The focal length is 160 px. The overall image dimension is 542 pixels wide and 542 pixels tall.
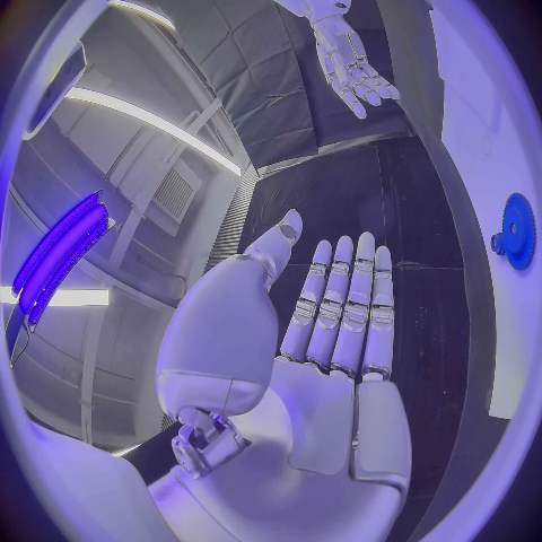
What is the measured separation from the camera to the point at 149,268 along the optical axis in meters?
1.272

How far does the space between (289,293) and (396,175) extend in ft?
2.567

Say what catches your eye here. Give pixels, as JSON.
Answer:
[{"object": "gear", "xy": [518, 229]}, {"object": "flat open palm", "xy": [339, 374]}]

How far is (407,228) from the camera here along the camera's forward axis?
0.541 metres

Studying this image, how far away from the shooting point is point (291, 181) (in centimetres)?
99.8

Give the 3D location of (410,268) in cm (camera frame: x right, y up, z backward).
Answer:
(61.0, 1.5, -52.1)

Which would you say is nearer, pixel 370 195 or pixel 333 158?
pixel 370 195

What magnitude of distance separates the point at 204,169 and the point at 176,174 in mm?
358

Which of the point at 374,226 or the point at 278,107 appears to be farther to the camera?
the point at 278,107

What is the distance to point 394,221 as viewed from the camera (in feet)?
1.904

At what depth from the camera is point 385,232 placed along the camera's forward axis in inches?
23.44

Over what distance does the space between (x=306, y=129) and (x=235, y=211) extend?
777 millimetres

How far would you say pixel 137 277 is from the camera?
1185mm

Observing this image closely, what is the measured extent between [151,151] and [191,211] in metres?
0.754

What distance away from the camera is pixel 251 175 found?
1.345m

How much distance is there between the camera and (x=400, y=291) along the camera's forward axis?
0.533m

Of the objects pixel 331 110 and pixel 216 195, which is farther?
pixel 216 195

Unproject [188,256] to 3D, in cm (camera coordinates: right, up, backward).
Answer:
(-94.9, 13.8, -153.8)
